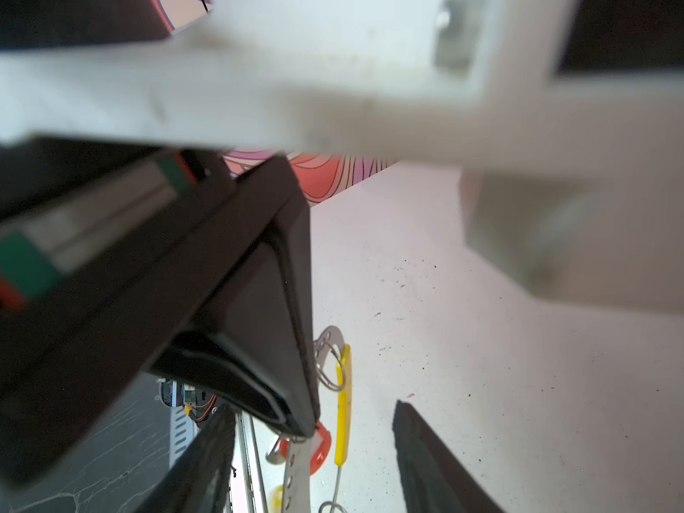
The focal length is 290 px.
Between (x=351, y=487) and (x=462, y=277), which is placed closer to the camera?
(x=351, y=487)

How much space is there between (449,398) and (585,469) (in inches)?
5.06

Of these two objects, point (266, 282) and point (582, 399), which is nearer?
point (266, 282)

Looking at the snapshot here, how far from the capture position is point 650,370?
1.188ft

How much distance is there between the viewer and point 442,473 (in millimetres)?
67

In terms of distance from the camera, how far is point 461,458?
0.34 metres

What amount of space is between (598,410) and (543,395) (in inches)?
1.87

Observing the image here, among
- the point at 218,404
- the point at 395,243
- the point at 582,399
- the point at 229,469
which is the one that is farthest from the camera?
the point at 395,243

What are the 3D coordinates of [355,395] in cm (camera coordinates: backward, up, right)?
(-40.0, -18.0, 1.6)

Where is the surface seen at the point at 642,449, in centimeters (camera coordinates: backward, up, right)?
(-32.1, -17.8, 29.4)

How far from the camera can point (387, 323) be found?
46.0 cm

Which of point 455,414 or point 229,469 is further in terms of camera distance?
point 455,414

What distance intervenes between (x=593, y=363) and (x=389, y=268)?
0.28 meters

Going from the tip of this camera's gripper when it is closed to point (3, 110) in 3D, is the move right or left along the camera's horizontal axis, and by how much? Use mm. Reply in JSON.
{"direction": "left", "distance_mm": 37}

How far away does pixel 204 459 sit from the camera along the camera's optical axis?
0.07 metres

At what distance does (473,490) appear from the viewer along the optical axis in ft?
0.21

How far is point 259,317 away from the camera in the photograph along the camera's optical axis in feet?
0.19

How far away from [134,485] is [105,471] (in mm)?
65

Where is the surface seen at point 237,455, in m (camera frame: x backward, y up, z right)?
(-0.376, -0.254, -0.143)

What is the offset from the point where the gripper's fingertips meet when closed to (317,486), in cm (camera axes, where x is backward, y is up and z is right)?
(-24.9, -20.8, -1.9)

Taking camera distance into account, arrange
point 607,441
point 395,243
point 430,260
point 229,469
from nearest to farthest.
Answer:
point 229,469 < point 607,441 < point 430,260 < point 395,243

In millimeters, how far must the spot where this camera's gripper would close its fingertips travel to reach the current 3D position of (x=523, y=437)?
352

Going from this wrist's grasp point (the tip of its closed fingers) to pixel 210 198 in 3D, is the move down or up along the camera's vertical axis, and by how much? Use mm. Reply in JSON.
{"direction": "up", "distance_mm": 60}

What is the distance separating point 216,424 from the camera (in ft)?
0.26

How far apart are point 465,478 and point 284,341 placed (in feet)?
0.16

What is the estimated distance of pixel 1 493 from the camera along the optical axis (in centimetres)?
39.2
